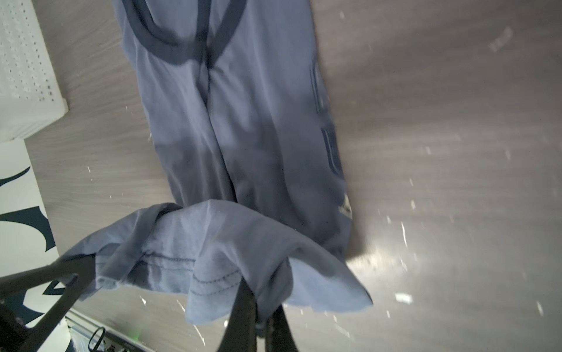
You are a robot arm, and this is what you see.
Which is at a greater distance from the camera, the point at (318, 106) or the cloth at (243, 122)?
The cloth at (243, 122)
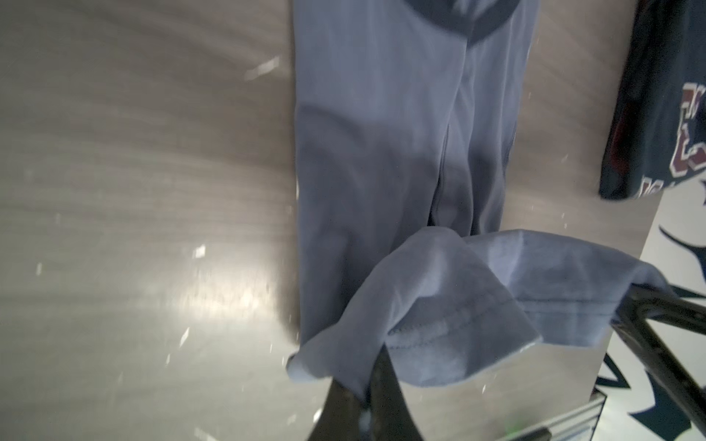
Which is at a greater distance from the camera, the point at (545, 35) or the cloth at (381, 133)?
The point at (545, 35)
